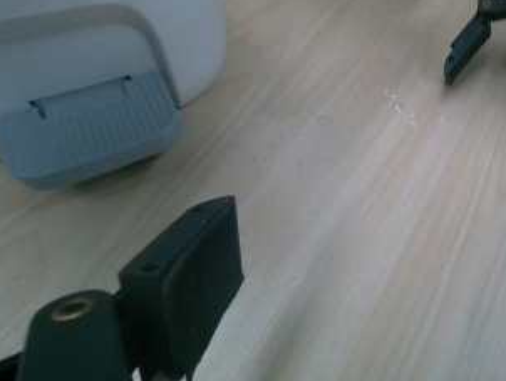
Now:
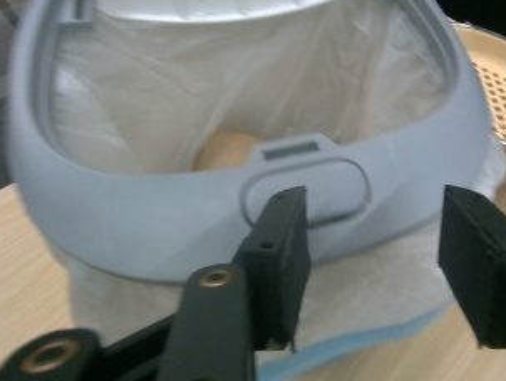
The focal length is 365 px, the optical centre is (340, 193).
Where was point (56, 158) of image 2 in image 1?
out of view
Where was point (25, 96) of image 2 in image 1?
out of view
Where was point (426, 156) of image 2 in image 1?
out of view
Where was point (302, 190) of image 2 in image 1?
moved
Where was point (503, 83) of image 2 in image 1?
out of view
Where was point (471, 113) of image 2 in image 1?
out of view
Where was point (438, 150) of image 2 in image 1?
out of view
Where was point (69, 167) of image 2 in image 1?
out of view
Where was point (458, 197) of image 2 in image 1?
on the gripper
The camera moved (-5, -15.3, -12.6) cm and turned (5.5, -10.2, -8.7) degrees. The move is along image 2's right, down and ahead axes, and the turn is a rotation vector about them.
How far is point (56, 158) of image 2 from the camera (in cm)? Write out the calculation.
Same point in image 1: out of view, so can't triangulate
Depth by eye ≈ 11.9 cm
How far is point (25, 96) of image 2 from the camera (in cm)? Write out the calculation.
Same point in image 1: out of view, so can't triangulate
Depth by eye ≈ 13.5 cm
